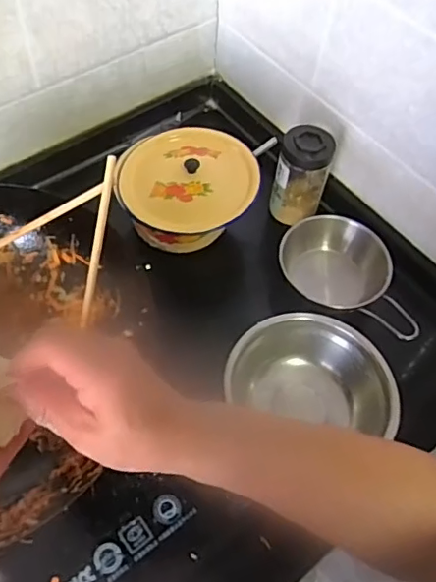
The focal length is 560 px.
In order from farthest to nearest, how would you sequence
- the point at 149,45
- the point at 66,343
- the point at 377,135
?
the point at 149,45 → the point at 377,135 → the point at 66,343

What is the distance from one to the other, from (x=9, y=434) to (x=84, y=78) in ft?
1.705

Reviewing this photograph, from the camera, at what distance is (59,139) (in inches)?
28.74

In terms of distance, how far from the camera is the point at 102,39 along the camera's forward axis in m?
0.680

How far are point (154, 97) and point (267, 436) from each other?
23.80 inches

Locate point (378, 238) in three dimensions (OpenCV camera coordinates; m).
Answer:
(0.195, -0.064, 0.682)

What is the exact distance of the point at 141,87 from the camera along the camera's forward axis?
773 mm

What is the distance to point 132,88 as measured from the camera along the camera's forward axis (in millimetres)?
764

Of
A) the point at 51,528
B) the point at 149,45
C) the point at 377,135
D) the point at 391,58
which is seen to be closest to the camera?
the point at 51,528

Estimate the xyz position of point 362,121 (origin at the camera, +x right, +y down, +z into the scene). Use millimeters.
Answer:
(173, -203, 663)

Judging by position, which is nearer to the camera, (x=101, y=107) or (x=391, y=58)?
(x=391, y=58)

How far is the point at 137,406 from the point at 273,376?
0.325 meters

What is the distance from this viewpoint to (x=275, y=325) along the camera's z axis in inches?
23.66

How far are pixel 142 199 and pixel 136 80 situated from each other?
21.6cm

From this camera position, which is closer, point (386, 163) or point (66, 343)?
point (66, 343)

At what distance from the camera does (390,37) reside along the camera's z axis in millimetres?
571

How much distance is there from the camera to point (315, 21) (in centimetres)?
63.8

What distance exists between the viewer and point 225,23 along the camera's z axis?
0.769 m

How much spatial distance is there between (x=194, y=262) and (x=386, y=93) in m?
0.299

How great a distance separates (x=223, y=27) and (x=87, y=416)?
0.646 m

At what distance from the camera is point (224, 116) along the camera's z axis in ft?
2.813

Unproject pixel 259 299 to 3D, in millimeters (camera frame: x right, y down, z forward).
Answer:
(58, 11, 785)

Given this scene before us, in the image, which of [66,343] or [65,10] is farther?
[65,10]
